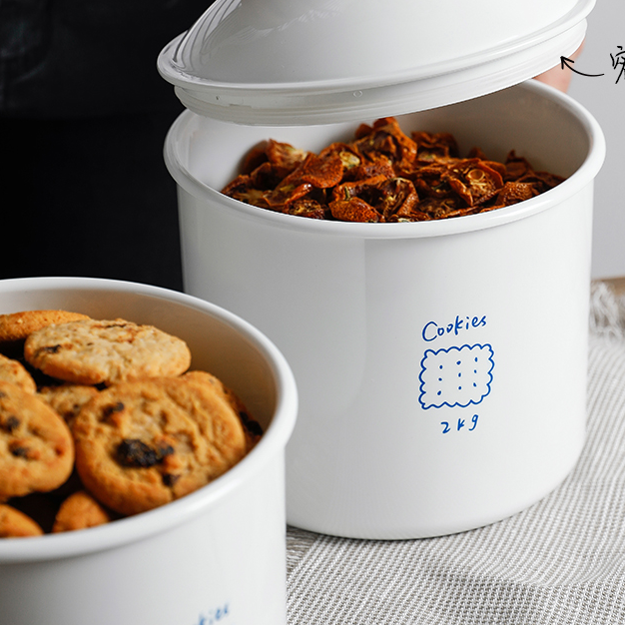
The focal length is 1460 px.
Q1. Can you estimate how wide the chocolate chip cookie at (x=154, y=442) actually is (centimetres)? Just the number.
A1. 5.2

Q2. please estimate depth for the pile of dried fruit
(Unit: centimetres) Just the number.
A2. 63.1

